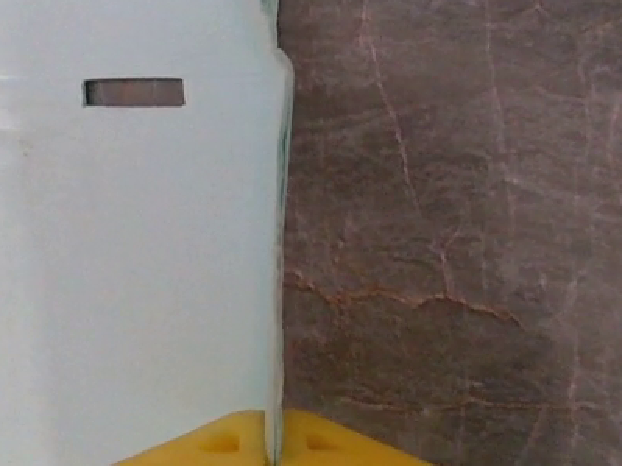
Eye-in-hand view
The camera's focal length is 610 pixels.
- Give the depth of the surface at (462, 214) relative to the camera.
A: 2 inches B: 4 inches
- B
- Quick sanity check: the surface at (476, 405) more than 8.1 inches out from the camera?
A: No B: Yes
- A
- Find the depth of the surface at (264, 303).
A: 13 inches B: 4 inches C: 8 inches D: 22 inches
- B
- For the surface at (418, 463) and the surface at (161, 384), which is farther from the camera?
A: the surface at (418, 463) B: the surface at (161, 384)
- B
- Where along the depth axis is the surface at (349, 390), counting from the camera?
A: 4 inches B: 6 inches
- A
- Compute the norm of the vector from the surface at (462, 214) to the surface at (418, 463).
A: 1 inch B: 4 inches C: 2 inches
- C
